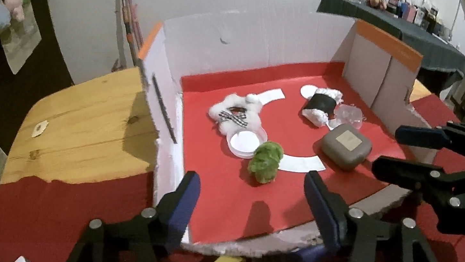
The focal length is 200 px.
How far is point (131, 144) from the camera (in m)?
0.207
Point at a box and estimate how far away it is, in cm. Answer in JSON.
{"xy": [186, 50], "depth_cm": 22.2}
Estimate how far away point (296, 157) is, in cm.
19.6
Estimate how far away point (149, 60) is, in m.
0.129
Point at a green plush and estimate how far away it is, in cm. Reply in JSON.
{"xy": [264, 163], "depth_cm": 16.0}
